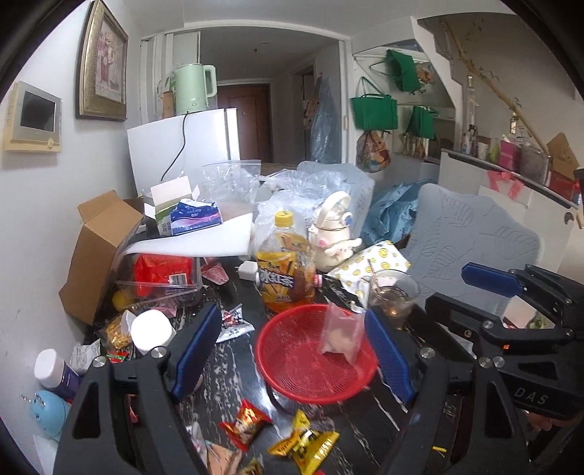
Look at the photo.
**Question:** Give me the depth of the red basket at (x=292, y=369).
**Answer:** Somewhere near 0.32 m.

**Question:** Depth reading at the red packet at (x=245, y=422)?
**Answer:** The camera is 0.22 m from the red packet at (x=245, y=422).

**Question:** Estimate, in the real 3D scene, the distance from the red packet at (x=245, y=422) to the iced-tea bottle at (x=285, y=263).
**Answer:** approx 0.25 m

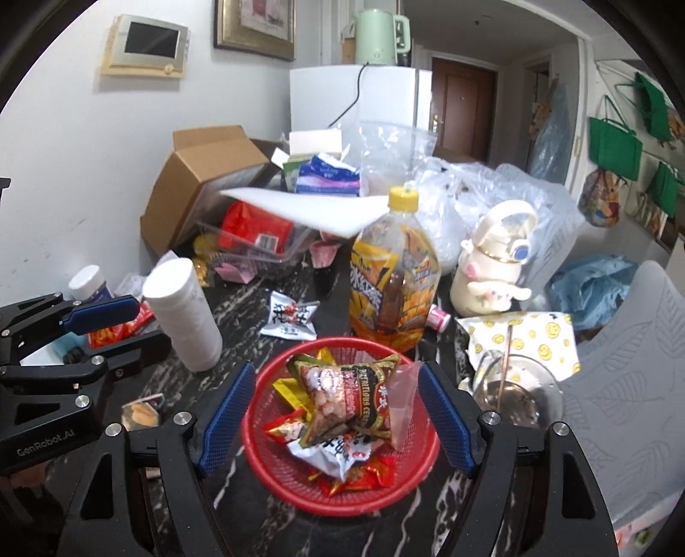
**Question:** Give me the depth of the surface at (x=322, y=465).
**Answer:** Somewhere near 0.18 m.

**Question:** Depth reading at the brown nut packet at (x=347, y=399)?
**Answer:** The camera is 0.19 m from the brown nut packet at (x=347, y=399).

**Question:** Estimate, in the real 3D scene, the distance from the brown nut packet at (x=347, y=399) to the white peanut packet at (x=289, y=319).
**Answer:** approx 0.19 m

